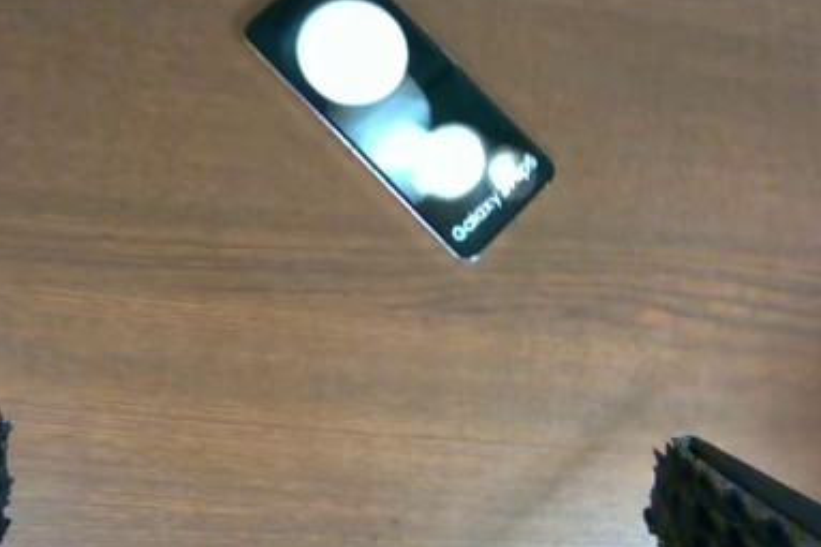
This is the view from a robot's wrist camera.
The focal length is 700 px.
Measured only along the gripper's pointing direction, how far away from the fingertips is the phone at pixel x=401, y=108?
0.272 metres.
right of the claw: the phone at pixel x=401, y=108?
Yep.
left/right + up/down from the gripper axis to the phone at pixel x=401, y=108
Right: 0.029 metres, then down: 0.030 metres.
